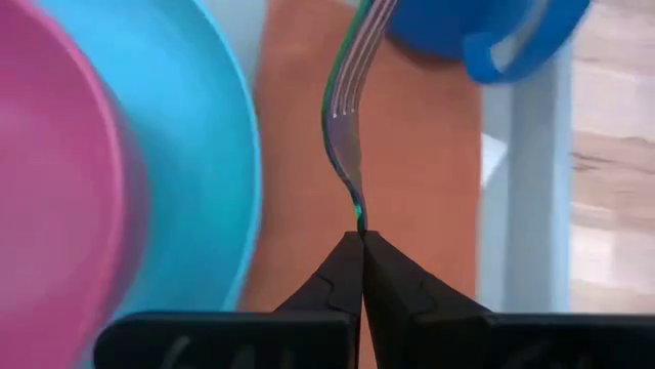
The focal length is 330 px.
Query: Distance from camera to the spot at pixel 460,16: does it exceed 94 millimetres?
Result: Yes
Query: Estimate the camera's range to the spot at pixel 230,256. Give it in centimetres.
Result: 13.9 centimetres
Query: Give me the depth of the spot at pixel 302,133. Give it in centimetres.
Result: 18.0 centimetres
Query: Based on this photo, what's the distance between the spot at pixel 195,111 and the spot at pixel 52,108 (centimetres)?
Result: 6.1 centimetres
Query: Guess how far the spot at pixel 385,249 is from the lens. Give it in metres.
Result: 0.089 metres
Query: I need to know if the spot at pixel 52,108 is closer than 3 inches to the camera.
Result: No
